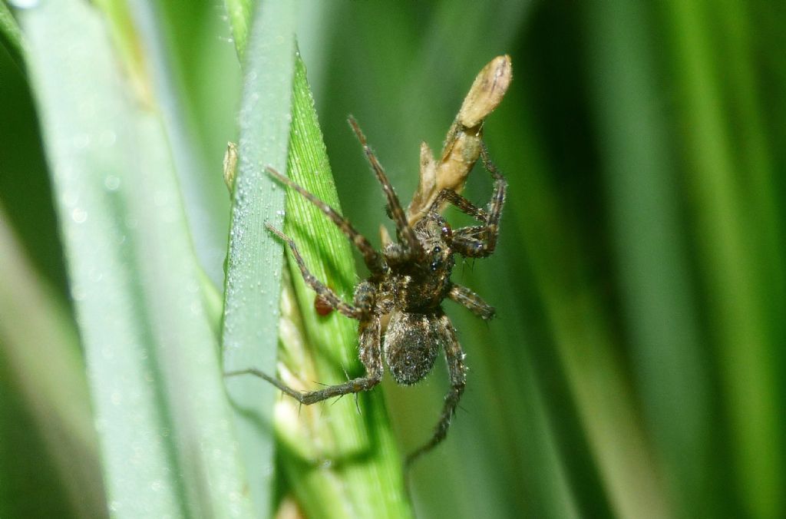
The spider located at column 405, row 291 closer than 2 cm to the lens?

nope

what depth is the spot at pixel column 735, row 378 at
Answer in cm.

That's 3.8 cm.

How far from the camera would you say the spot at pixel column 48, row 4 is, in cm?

That's 2.3 cm.

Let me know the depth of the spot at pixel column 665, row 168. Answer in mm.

That's 40 mm.

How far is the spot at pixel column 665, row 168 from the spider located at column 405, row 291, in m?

It's about 0.016 m.

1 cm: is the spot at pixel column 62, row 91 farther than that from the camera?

yep

